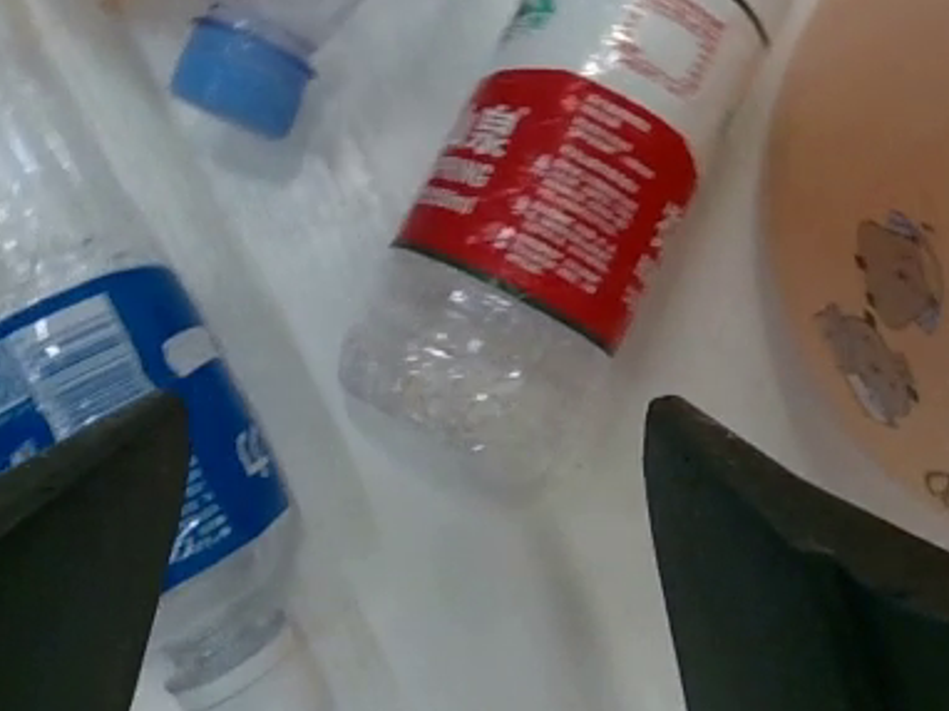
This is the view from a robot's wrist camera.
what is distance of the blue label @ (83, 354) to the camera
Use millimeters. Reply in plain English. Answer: Measured from the camera, the blue label @ (83, 354) is 211 mm away.
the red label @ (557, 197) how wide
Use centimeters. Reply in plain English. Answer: Side to side, the width of the red label @ (557, 197) is about 5.7 cm.
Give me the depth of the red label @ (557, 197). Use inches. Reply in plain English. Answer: The red label @ (557, 197) lies at roughly 8.7 in from the camera.
